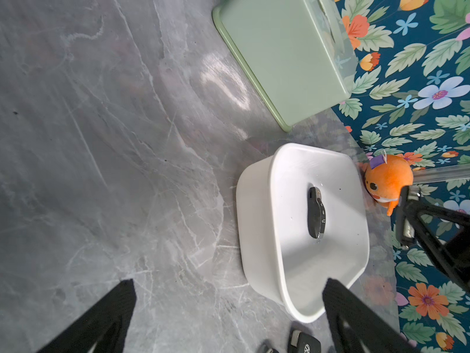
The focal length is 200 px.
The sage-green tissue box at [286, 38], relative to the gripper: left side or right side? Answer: Right.
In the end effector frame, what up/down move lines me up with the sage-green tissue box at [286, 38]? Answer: Up: 120 millimeters.
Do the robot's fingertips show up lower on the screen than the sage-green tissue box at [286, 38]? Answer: Yes.
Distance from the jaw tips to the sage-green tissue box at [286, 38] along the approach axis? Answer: ~213 millimeters.
